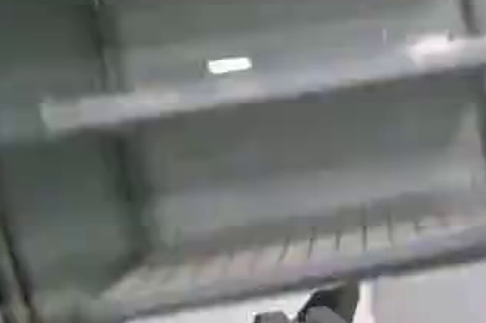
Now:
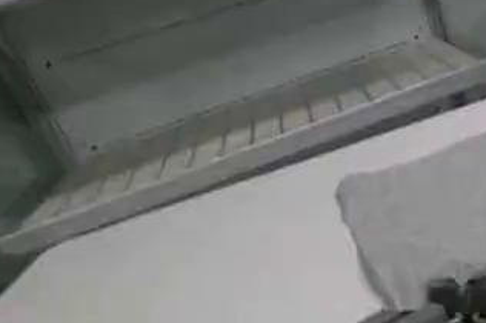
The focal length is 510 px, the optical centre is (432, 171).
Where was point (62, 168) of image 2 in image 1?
[148, 250]
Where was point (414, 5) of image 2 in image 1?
[476, 152]
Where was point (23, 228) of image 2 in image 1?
[107, 296]
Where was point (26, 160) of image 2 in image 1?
[122, 238]
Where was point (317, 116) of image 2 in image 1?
[370, 239]
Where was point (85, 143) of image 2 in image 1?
[170, 232]
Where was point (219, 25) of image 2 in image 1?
[305, 148]
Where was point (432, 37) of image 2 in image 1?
out of view
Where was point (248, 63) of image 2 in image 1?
[322, 183]
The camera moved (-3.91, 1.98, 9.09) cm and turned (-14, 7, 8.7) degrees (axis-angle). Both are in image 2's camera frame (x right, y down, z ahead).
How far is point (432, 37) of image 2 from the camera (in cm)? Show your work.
Same point in image 1: out of view, so can't triangulate
Estimated depth: about 126.6 cm
